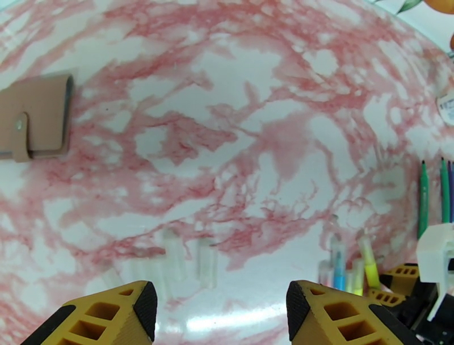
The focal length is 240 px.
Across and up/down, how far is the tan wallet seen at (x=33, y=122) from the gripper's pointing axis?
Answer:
left 17.7 cm, up 5.3 cm
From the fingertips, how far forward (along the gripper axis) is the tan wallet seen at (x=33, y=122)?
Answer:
approx. 11.2 cm
